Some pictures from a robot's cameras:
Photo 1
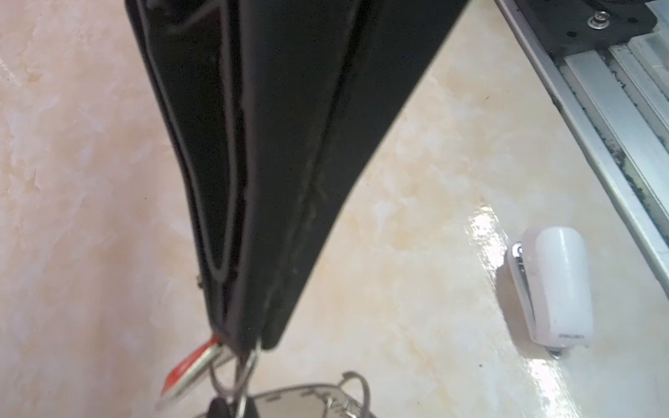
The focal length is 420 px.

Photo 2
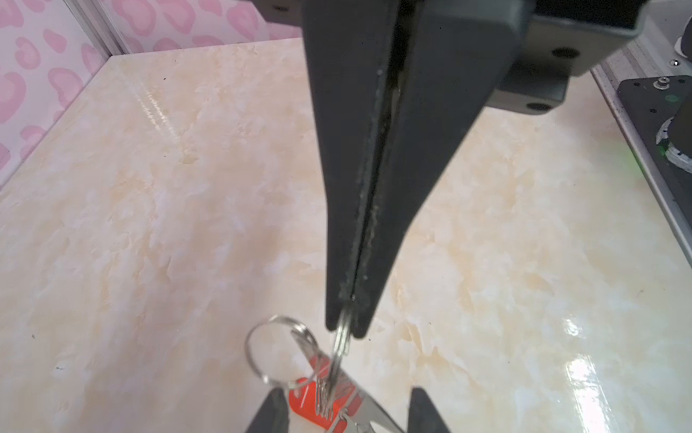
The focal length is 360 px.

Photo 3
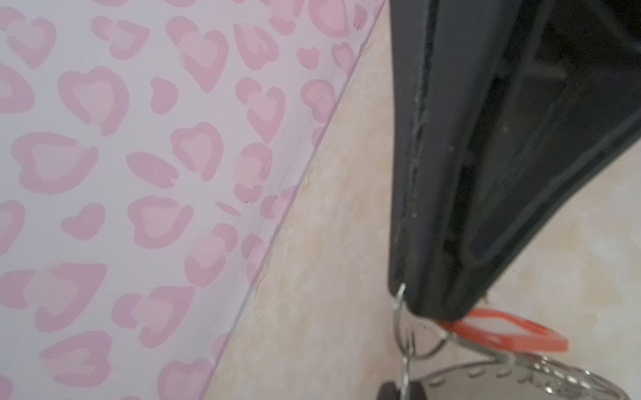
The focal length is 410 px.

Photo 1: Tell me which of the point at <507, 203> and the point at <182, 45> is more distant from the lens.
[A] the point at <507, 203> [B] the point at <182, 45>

A

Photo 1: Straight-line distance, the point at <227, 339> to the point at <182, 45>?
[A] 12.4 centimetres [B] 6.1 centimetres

B

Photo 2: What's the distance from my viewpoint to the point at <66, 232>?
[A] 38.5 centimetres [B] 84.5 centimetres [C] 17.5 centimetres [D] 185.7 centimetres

A

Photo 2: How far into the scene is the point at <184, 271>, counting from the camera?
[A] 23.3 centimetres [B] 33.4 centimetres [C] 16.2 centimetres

B

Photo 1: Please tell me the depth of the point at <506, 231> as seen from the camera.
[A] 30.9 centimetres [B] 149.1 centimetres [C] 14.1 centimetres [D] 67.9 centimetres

A

